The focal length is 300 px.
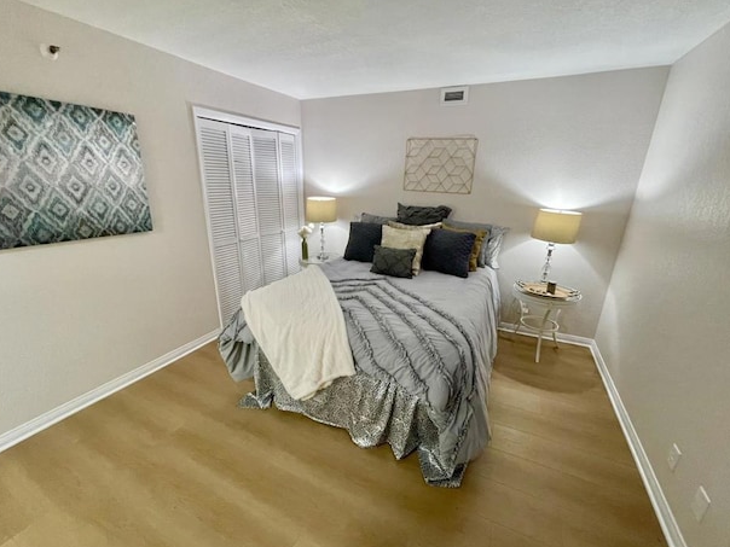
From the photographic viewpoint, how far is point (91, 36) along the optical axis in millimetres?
1875

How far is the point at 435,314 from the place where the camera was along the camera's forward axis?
6.11ft

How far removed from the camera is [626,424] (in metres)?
1.90

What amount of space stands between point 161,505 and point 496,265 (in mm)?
2999

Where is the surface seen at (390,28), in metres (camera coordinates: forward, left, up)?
(1.81, -0.16, 1.46)

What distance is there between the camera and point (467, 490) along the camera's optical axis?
1532 millimetres

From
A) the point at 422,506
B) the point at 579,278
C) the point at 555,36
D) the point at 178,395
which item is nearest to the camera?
the point at 422,506

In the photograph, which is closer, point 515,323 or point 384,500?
point 384,500

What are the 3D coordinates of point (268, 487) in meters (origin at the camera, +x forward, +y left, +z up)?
(1.55, 0.49, -1.09)

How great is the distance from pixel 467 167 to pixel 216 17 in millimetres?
2312

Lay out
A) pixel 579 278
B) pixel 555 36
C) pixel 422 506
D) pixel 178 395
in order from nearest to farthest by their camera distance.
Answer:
pixel 422 506 < pixel 555 36 < pixel 178 395 < pixel 579 278

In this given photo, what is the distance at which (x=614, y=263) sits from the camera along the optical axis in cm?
268

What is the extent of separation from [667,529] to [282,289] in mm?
2325

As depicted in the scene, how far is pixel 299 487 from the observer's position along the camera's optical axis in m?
1.55

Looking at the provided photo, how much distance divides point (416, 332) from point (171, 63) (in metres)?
2.67

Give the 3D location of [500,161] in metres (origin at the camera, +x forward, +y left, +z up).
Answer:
(2.91, -1.31, 1.08)

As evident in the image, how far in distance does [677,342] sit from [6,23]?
3771 millimetres

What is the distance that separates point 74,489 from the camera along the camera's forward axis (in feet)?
5.03

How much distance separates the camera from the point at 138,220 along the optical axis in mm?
2232

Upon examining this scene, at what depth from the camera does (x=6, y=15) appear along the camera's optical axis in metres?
1.57

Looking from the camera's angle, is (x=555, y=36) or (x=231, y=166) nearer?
(x=555, y=36)

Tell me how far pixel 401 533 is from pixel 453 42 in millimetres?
2773

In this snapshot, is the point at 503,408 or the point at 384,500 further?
the point at 503,408
